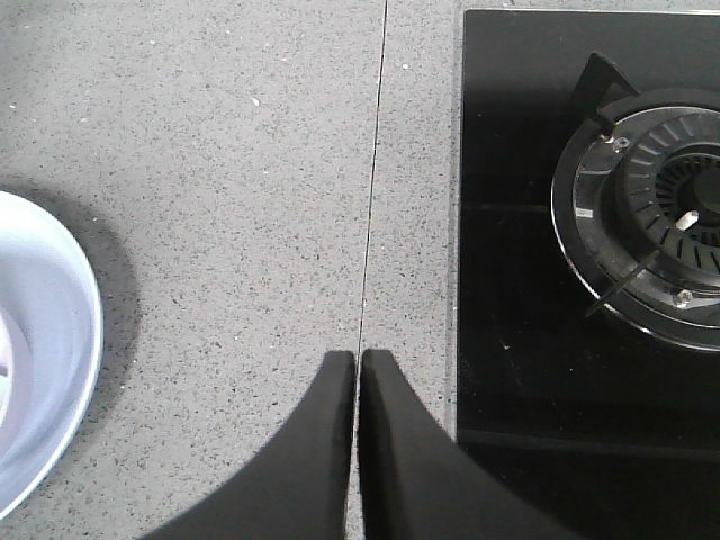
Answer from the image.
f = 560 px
Q1. Is it the case that point (239, 245) lies farther from the camera than point (648, 493)? True or false?
A1. true

Q2. How far is point (239, 245) to point (422, 43)? (in cm)
A2. 21.4 centimeters

Q3. So which is further, point (262, 392) or point (422, 43)?
A3. point (422, 43)

Q4. Depth to point (8, 147), please. (in cm)
A4. 41.2 centimeters

Q5. How far away from the viewer does point (709, 163) sit? (in cm)
A5. 34.3 centimeters

Q6. Report the depth value at point (359, 325). (in cm)
A6. 34.9 centimeters

